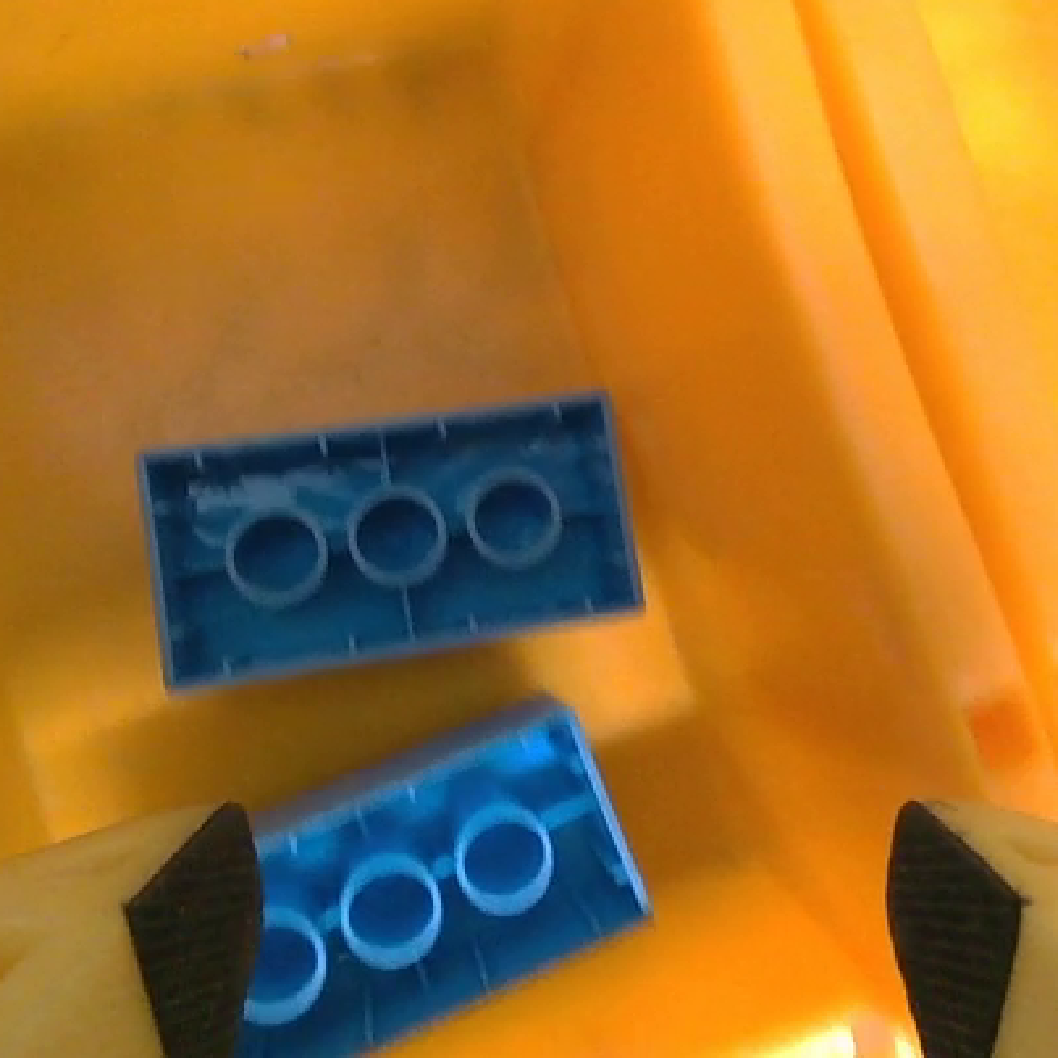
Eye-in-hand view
- Not the length, the width: how wide is the blue lego at pixel 439,529?
- Close to 3.0cm.
- Work out how far the blue lego at pixel 439,529 is from the camera's viewpoint.
- That's 13.3cm.
- What is the real-world size of the blue lego at pixel 439,529 at its longest?
- My estimate is 6.2cm.
